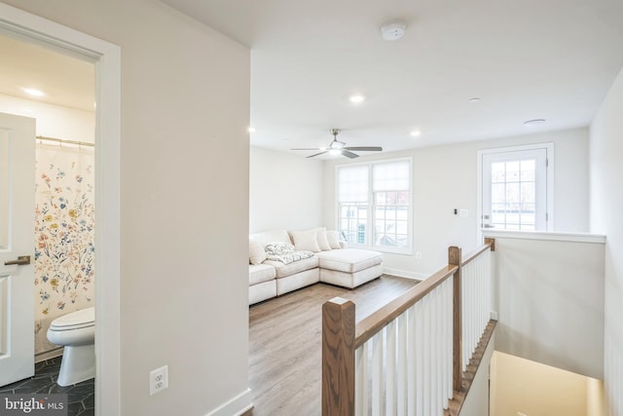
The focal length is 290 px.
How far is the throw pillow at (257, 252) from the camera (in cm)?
439.8
